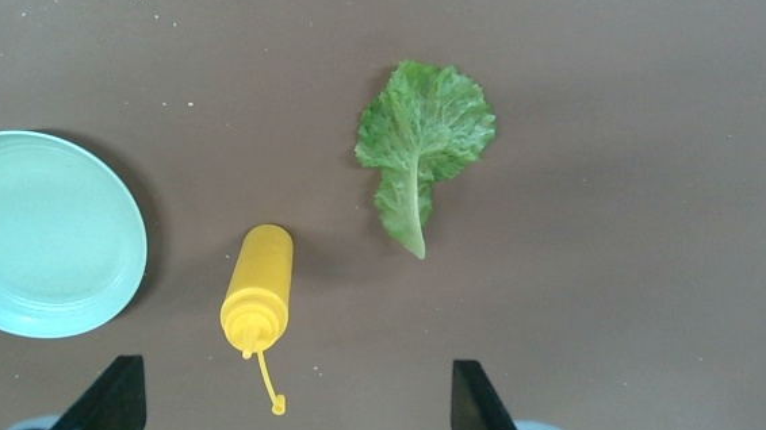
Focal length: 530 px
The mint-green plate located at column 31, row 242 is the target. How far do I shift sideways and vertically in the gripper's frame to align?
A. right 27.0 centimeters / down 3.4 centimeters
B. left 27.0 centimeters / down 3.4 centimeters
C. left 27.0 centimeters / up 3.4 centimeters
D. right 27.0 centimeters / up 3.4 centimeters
B.
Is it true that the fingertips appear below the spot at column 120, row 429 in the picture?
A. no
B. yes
A.
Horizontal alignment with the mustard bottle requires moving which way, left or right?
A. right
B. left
B.
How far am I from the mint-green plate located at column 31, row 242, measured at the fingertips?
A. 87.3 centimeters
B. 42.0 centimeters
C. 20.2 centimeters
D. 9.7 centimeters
B.
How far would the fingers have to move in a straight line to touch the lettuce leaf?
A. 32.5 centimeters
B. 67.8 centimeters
A.
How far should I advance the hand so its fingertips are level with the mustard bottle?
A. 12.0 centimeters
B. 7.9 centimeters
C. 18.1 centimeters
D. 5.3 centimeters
C.
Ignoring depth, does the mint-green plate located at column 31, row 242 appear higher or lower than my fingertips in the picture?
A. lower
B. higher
B.
